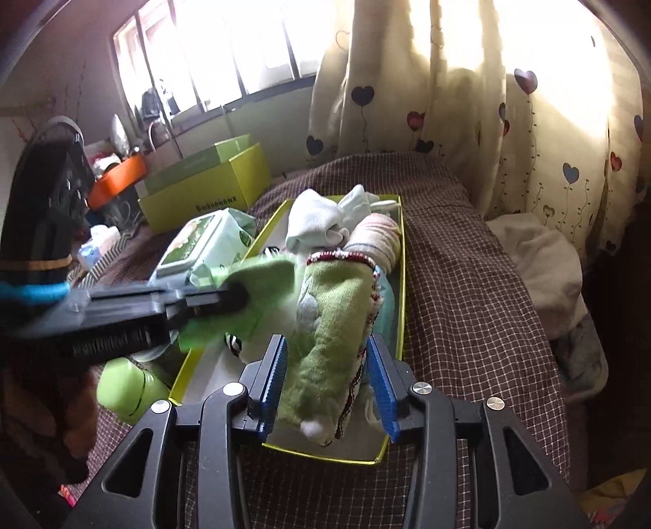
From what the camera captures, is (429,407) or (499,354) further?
(499,354)

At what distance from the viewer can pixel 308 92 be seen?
0.448m

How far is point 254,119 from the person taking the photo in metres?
0.507

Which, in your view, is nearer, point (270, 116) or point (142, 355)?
point (142, 355)

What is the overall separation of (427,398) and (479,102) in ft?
1.810

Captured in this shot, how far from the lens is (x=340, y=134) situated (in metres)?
0.463

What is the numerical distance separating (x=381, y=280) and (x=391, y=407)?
0.113 m

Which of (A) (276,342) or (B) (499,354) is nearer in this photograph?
(A) (276,342)

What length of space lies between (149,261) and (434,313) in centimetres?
46.6

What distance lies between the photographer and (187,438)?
0.198 ft

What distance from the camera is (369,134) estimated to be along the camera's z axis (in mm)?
460

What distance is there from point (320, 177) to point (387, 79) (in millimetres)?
247

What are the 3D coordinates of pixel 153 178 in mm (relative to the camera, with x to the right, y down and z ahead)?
(-343, -197, 388)

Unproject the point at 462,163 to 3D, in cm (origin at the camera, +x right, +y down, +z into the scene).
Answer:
(31.6, -26.0, 47.1)

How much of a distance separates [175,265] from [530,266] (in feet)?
1.860

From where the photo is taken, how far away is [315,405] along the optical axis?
118 mm

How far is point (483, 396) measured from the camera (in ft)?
0.432

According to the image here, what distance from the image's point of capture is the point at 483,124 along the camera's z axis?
364 millimetres

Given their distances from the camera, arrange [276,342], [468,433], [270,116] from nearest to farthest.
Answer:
1. [468,433]
2. [276,342]
3. [270,116]

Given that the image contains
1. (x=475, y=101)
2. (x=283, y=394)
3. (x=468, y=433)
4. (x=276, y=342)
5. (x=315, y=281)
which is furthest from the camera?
(x=475, y=101)

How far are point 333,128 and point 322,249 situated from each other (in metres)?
0.394

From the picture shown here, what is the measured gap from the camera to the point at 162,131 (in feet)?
1.810

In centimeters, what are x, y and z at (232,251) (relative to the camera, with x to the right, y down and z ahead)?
(-10.3, -2.8, 26.5)
